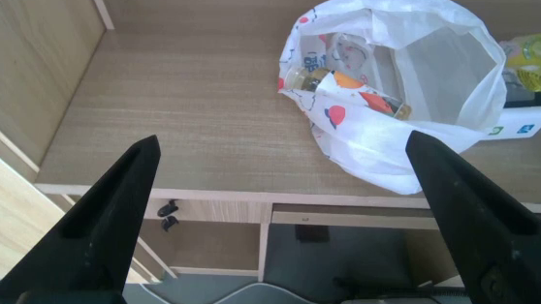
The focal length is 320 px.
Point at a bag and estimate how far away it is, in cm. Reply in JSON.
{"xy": [398, 84], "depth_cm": 50.4}
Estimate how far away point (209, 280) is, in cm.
102.4
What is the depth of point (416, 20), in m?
0.466
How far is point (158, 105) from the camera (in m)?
0.490
